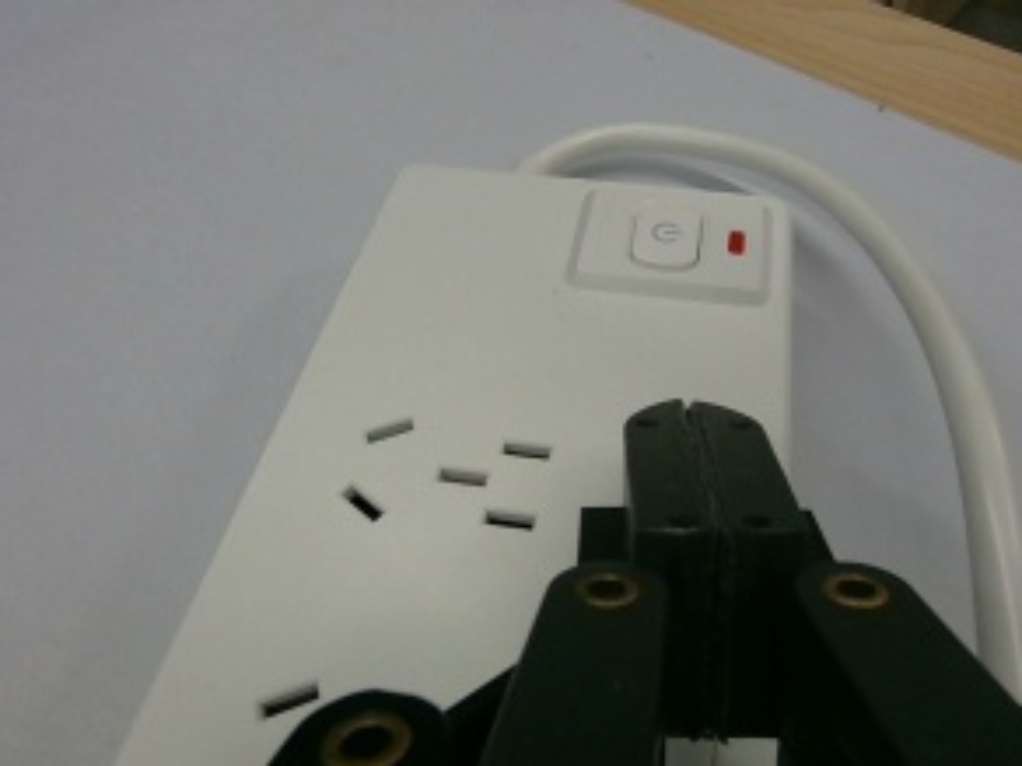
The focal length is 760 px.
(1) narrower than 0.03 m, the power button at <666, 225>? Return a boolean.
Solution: true
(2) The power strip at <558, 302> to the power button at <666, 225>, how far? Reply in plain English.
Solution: Around 0.028 m, point to point.
